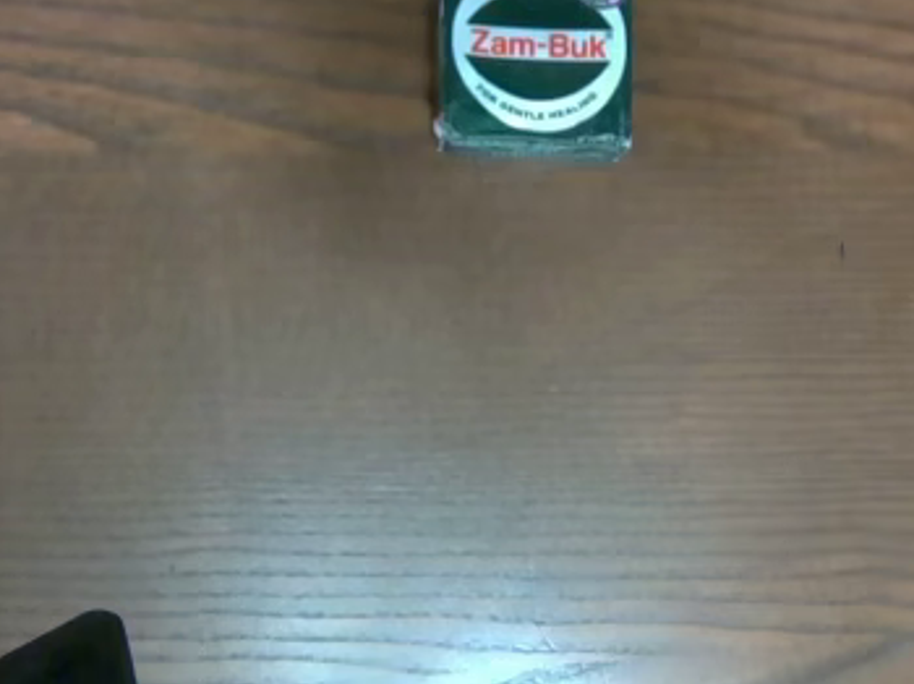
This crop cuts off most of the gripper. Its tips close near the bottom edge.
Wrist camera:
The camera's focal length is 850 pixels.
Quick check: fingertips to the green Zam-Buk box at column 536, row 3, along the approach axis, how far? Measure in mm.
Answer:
222 millimeters
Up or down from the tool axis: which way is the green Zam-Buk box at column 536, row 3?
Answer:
up
